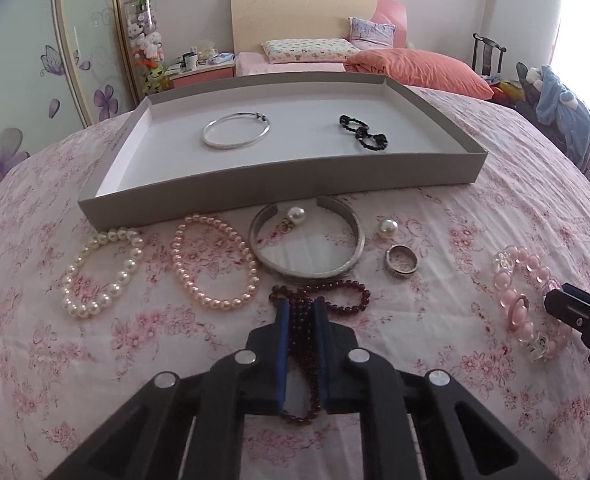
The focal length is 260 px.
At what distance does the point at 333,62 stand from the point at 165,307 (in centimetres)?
186.3

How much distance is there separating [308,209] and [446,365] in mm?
128

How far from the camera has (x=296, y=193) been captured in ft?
0.56

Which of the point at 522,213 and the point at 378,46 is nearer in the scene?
the point at 522,213

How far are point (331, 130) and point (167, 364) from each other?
237mm

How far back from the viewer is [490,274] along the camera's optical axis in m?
0.14

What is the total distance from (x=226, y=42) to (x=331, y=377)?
2263 millimetres

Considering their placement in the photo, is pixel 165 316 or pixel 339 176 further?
pixel 339 176

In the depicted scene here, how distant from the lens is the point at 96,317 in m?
0.12

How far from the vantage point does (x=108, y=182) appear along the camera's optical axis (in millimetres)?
176

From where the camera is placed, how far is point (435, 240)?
15.7 centimetres

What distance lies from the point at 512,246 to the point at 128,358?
26.9 cm

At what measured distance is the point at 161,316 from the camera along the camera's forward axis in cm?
12.5

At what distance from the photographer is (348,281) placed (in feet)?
0.46

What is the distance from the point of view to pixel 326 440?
0.09 meters

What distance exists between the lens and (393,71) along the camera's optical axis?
903mm

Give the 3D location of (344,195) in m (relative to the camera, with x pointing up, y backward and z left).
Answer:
(0.032, -0.183, -0.035)

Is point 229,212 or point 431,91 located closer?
point 229,212

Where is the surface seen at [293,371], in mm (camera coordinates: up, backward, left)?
(-60, -110, 1)

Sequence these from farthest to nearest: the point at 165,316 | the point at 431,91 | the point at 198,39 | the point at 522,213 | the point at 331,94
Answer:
the point at 198,39 > the point at 431,91 > the point at 331,94 > the point at 522,213 > the point at 165,316

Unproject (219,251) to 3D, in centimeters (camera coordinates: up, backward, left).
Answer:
(-0.7, -15.3, 4.5)

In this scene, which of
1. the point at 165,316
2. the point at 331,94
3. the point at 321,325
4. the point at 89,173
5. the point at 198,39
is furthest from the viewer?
the point at 198,39

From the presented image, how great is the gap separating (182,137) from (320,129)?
14.2cm
